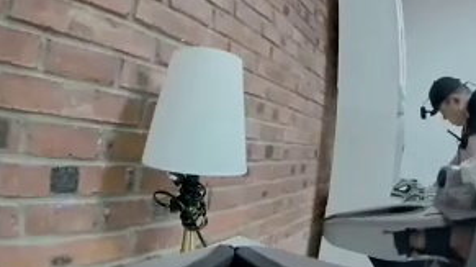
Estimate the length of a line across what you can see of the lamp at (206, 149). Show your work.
Physical size ~ 13.9 cm
Edge pixels: (144, 149), (244, 149)
Size in pixels = 244 - 144 = 100 px
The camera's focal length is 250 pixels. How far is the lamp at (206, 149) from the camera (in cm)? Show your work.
Depth = focal length * physical size / size in pixels = 250 * 13.9 / 100 = 34.8 cm
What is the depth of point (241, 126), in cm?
36.0
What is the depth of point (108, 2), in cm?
35.0
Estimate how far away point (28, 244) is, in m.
0.273
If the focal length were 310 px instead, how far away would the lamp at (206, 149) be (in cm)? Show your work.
Depth = focal length * physical size / size in pixels = 310 * 13.9 / 100 = 43.1 cm
